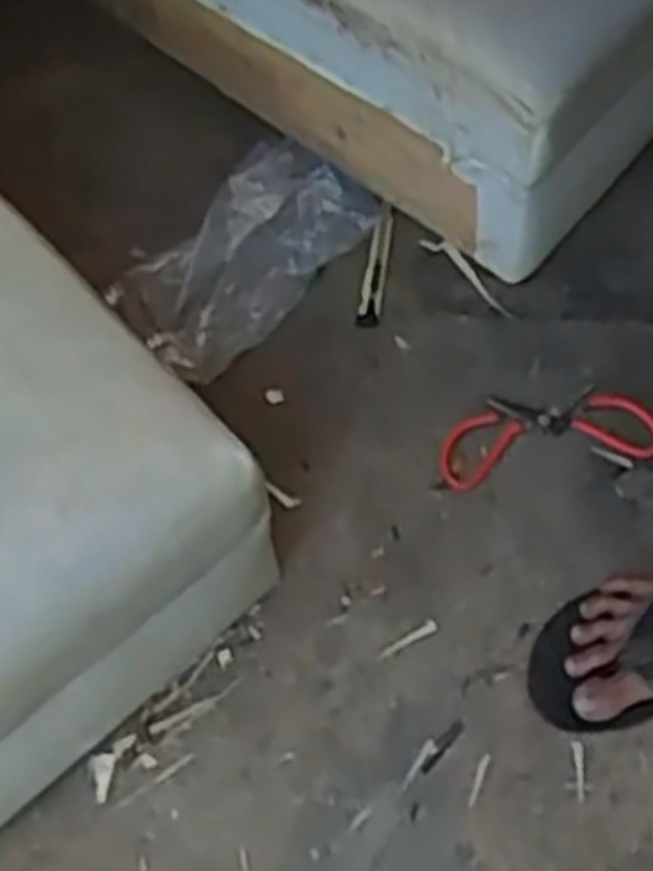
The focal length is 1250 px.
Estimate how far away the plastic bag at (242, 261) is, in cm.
127.5
